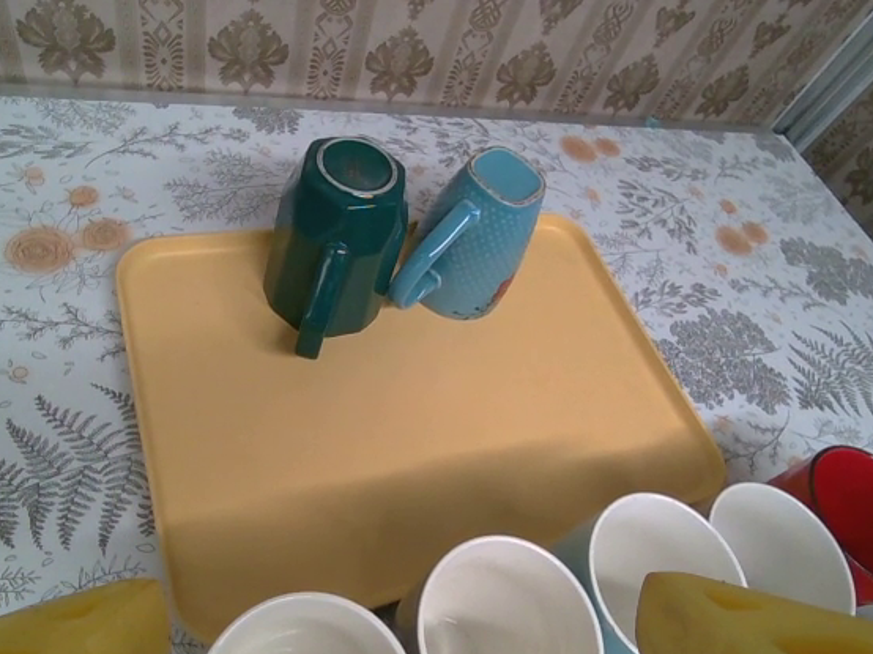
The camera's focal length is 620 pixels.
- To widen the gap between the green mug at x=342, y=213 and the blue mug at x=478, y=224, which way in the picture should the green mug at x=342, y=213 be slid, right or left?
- Left.
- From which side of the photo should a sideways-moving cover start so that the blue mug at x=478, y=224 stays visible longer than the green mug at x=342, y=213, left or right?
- Left.
